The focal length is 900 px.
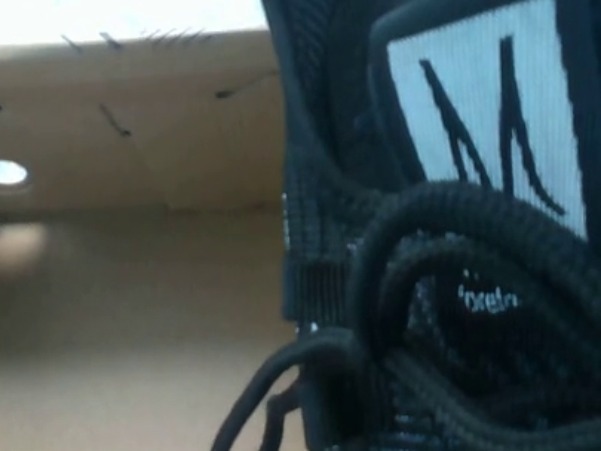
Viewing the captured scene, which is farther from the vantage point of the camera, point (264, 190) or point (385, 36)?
point (264, 190)

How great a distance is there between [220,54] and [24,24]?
0.723ft

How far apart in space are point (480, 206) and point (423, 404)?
0.98 inches

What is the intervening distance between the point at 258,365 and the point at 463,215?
0.967 ft

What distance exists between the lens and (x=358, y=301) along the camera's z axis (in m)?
0.107

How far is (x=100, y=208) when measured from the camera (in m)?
0.423

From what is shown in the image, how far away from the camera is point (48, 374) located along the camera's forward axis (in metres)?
0.392

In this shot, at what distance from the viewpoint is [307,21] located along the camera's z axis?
15.0 centimetres

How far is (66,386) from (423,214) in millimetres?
322

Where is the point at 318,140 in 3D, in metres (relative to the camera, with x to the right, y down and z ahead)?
(0.003, -0.013, 0.142)

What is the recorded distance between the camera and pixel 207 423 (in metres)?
0.372

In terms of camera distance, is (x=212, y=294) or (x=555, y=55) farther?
(x=212, y=294)

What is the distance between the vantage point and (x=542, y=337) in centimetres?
9.5

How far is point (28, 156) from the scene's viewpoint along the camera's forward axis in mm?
374

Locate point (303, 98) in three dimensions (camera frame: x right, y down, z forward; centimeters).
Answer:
(0.0, -2.0, 14.6)

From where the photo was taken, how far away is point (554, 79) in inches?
3.62

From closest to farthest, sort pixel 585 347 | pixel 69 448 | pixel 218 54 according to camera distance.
pixel 585 347 → pixel 218 54 → pixel 69 448

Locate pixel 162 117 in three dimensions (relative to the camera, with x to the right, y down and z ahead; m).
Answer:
(-0.052, -0.040, 0.341)

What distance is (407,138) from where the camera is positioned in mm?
110

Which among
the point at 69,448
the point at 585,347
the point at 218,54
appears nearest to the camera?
the point at 585,347

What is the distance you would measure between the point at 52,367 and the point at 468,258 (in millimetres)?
329

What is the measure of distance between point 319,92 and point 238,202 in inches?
10.26

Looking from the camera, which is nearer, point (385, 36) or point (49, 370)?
point (385, 36)
